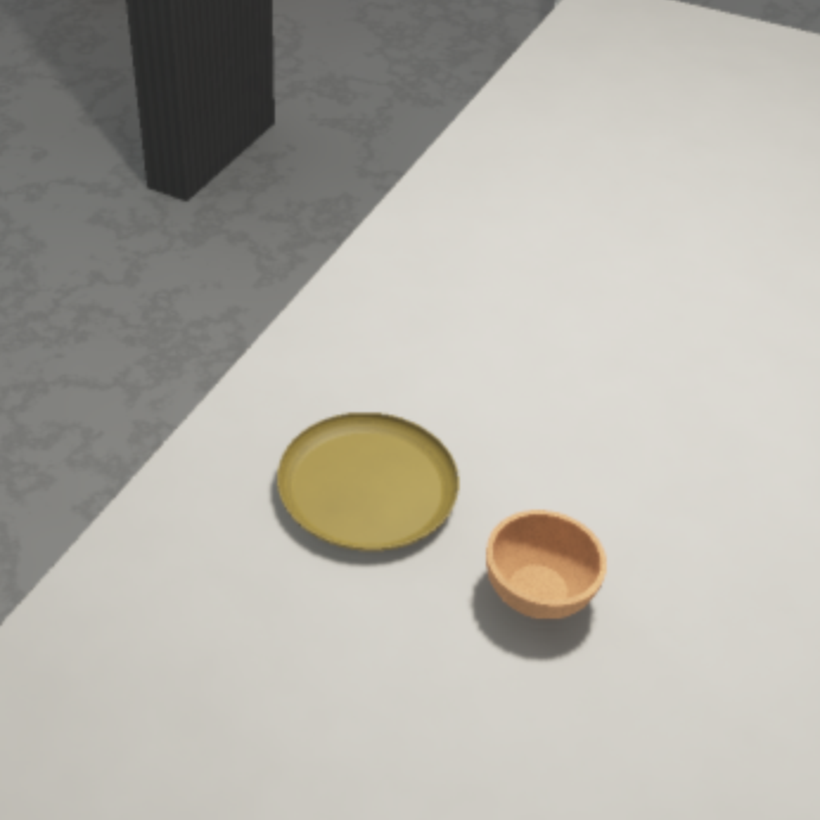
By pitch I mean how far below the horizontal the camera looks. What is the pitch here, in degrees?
45
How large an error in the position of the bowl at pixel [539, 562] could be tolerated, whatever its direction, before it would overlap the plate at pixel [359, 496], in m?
0.05
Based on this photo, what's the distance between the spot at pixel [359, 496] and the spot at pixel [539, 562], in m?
0.15
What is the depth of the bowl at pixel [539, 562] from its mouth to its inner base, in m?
0.04
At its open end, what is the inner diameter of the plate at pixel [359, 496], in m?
0.15
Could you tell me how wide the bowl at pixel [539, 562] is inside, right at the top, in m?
0.08
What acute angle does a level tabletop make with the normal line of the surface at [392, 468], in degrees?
90
